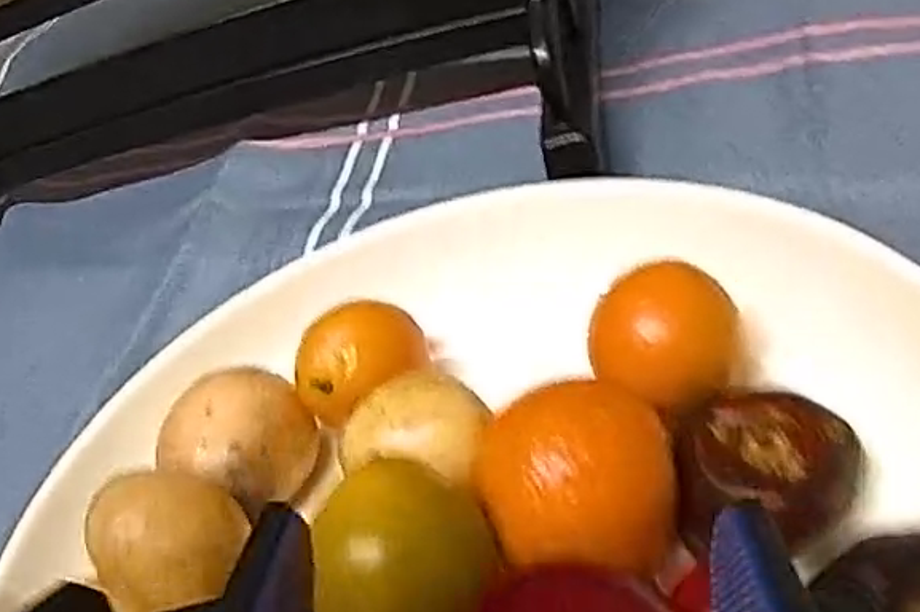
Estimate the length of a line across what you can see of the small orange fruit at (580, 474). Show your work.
True size: about 4.0 cm
Edge pixels: (475, 467), (674, 482)
Apparent size = sqrt((674 - 475)^2 + (482 - 467)^2) = 200 px
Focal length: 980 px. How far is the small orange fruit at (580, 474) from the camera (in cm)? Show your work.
Depth = focal length * true size / apparent size = 980 * 4.0 / 200 = 19.6 cm
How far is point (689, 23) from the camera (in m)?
0.351
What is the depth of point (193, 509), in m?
0.207
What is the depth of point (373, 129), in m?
0.385
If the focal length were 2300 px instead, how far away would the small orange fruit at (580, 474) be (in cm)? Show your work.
Depth = focal length * true size / apparent size = 2300 * 4.0 / 200 = 46.0 cm
